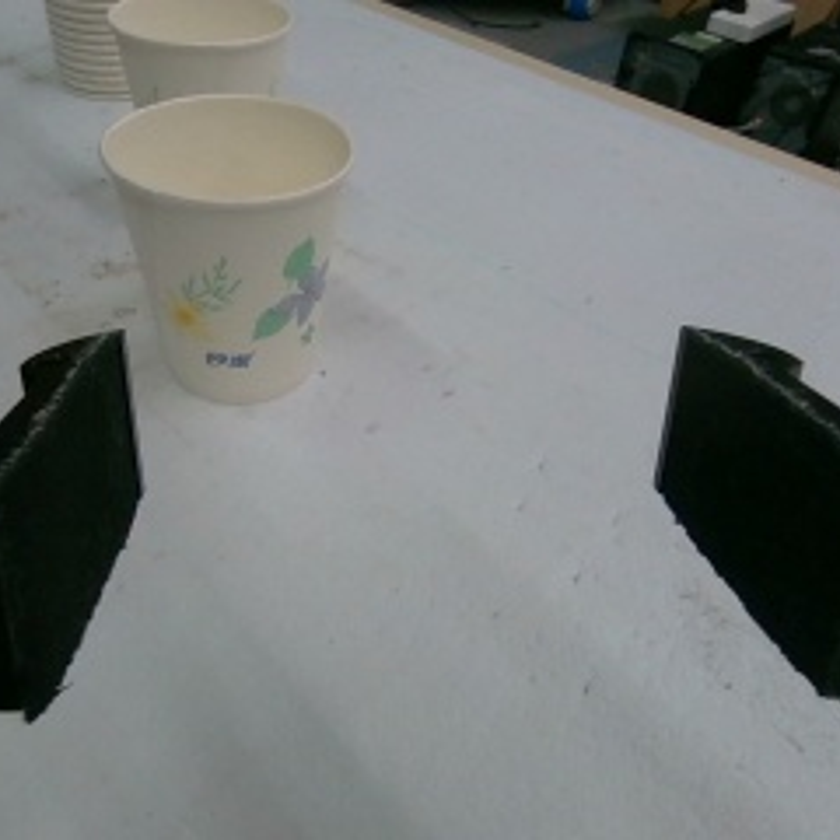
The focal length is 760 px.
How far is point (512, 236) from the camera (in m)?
0.345
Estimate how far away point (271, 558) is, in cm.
21.5
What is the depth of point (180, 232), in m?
0.208
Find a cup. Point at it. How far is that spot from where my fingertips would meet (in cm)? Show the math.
Where the fingertips would meet: pixel (399, 463), depth ≈ 11.2 cm
Cup: pixel (229, 166), depth ≈ 25.2 cm
Forward = object depth - fingertip depth = 25.2 - 11.2 = 14.0 cm
Right of the fingertips ≈ -4.5 cm
Down from the fingertips ≈ -9.0 cm
Straight-line distance = sqrt(forward^2 + right^2 + down^2) = sqrt(14.0^2 + (-4.5)^2 + (-9.0)^2) = 17.2 cm
